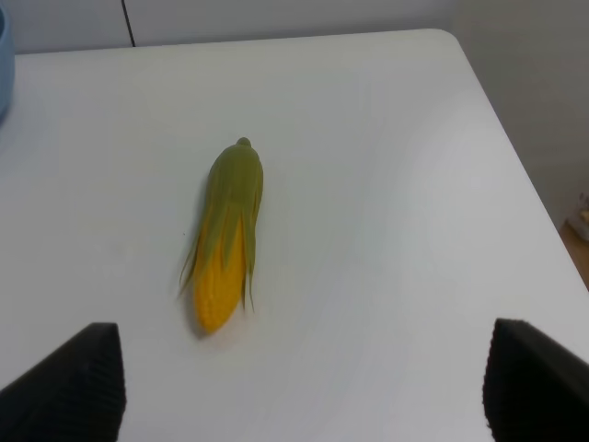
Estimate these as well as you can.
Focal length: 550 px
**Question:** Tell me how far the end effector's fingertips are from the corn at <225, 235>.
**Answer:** 0.317 m

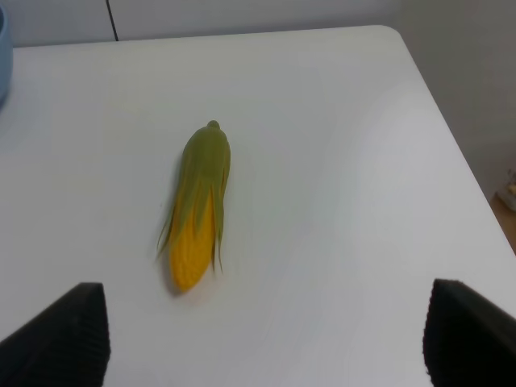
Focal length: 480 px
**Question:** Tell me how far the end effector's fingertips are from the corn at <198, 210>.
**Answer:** 0.314 m

